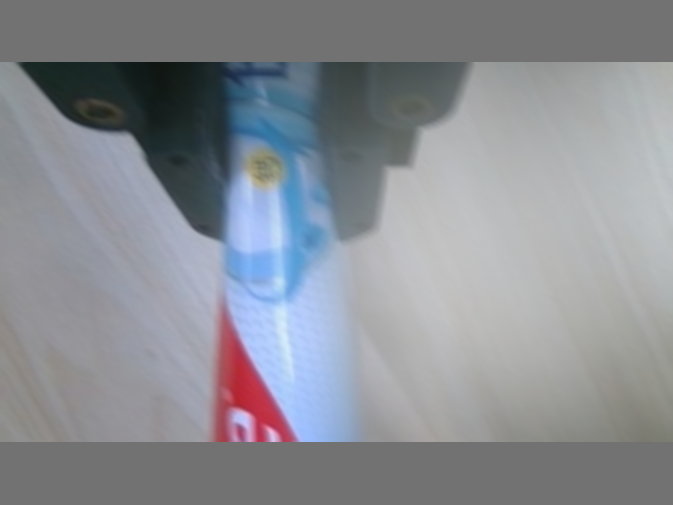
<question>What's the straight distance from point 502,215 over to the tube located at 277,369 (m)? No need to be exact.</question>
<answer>0.12</answer>
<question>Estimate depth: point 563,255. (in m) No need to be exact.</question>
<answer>0.18</answer>
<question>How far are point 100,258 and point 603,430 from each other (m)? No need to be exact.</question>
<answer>0.18</answer>
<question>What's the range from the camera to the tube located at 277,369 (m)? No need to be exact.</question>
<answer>0.08</answer>
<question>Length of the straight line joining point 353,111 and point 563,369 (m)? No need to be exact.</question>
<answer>0.15</answer>
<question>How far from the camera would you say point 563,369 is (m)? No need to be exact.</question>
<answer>0.19</answer>
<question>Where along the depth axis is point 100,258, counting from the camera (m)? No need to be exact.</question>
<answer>0.17</answer>
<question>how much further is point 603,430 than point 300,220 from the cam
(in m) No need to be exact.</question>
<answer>0.12</answer>
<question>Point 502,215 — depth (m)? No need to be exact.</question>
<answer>0.18</answer>
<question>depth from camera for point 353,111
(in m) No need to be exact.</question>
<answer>0.07</answer>
